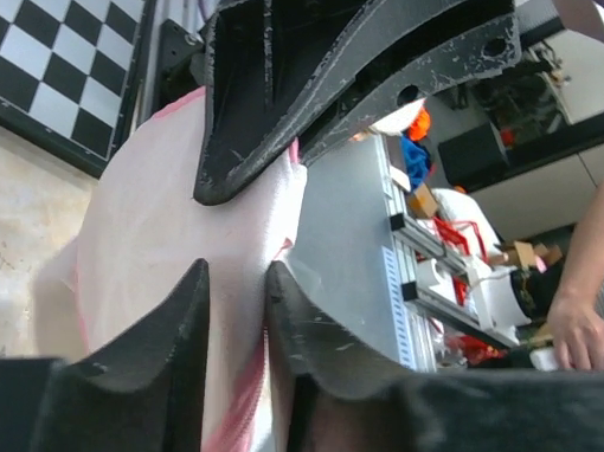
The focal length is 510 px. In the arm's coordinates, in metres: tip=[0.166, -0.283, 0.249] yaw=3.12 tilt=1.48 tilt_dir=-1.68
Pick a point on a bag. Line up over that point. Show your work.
Bag: pixel (148, 230)
Spot straight below the gripper: (238, 273)
Error right in the image: about -0.007 m
Error up in the image: about 0.029 m
Image right, in the arm's axes = (cos(yaw), sin(yaw)) = (cos(3.12), sin(3.12)) = (-1.000, 0.022)
Image up, in the arm's axes = (-sin(yaw), cos(yaw)) = (-0.022, -1.000)
Move = error right * image right + error up * image up = -0.007 * (-1.000, 0.022) + 0.029 * (-0.022, -1.000) = (0.006, -0.029) m
Goal = tip + move = (0.166, -0.283) + (0.006, -0.029) = (0.172, -0.312) m
Length of the move = sqrt(0.006^2 + (-0.029)^2) = 0.030 m
Lined up before moving (within 0.02 m)? 0.030 >= 0.02, so no
